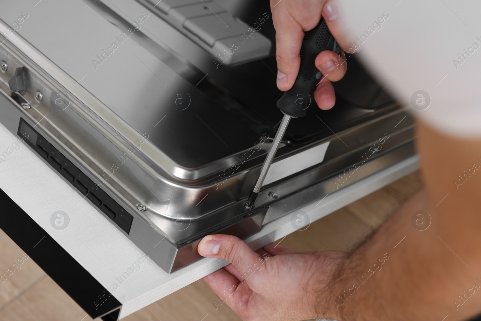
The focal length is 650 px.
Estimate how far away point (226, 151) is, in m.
0.555
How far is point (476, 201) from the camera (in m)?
0.405
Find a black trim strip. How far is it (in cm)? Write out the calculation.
Location: (75, 176)
Edge pixels: (19, 125), (130, 226)
Size in the image = √((130 − 19)² + (226 − 125)²) = 150 px
True size ≈ 13.5 cm
Depth = focal length × true size ÷ size in the image = 650 × 13.5 ÷ 150 = 58.5 cm
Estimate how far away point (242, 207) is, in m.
0.589
